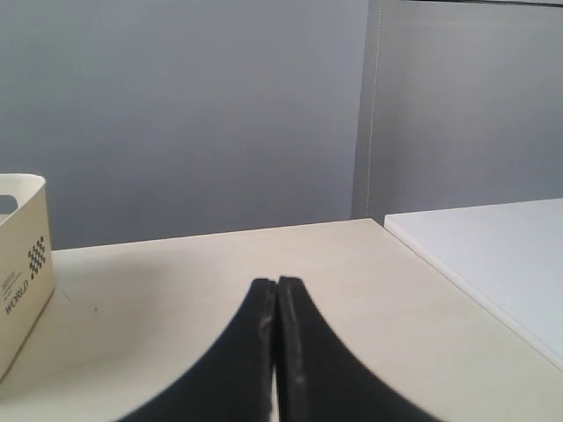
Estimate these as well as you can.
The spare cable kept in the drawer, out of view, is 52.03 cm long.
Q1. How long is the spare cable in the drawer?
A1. The spare cable is 52.03 cm long.

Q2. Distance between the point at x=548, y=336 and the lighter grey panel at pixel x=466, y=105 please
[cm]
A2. 76.0 cm

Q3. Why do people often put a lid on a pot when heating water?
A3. A lid keeps heat and steam in, so the water boils sooner.

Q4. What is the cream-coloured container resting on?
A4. The pale beige surface

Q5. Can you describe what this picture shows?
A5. A dark gripper reaches over a nearly empty pale surface, with grey panels behind it, part of a cream container at the left edge and a white surface at the right.

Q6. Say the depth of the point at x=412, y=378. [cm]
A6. 41.4 cm

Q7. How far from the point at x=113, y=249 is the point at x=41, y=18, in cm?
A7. 46.7 cm

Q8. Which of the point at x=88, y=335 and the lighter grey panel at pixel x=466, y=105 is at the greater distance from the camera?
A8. the lighter grey panel at pixel x=466, y=105

